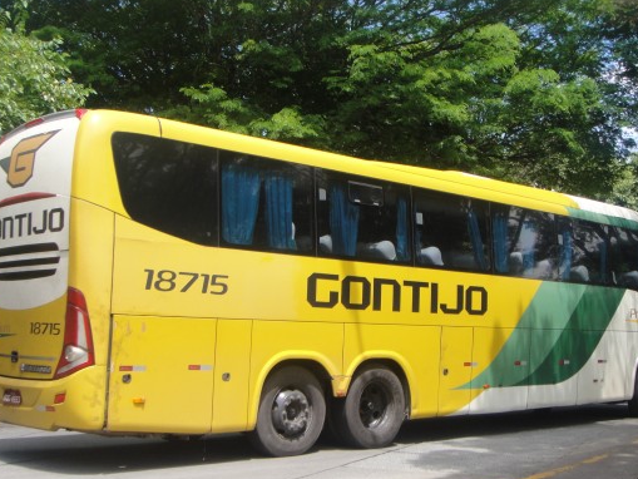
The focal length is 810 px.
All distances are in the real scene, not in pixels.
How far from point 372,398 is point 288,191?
9.84ft

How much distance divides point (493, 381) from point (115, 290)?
20.4ft

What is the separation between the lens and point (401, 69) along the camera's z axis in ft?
53.7

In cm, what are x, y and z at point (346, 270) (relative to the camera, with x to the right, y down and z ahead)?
(34, 38, 1001)

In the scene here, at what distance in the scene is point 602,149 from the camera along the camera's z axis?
68.5 feet

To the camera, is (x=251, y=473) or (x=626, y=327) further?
(x=626, y=327)

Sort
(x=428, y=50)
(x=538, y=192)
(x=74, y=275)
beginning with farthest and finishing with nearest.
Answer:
(x=428, y=50)
(x=538, y=192)
(x=74, y=275)

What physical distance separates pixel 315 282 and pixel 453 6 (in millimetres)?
10336

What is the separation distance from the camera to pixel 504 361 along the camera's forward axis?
1209 cm

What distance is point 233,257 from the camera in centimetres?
894

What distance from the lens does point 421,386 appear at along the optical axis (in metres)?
10.9

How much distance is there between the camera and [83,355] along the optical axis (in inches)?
307

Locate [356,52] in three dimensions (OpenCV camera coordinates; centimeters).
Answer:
(74, -370, 1609)

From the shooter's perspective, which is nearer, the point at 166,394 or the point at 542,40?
the point at 166,394

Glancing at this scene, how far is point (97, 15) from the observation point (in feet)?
58.9

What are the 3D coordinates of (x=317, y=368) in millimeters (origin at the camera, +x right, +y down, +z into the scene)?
(-15, 1555, 9825)

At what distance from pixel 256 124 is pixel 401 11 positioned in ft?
14.7

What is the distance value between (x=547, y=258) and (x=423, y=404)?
3.62m

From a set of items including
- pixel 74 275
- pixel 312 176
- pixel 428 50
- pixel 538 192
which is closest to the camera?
pixel 74 275

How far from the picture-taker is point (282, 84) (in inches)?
661

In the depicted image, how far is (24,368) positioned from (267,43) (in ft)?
33.4

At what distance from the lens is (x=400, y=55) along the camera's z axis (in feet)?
55.0

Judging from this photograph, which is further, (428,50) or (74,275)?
(428,50)
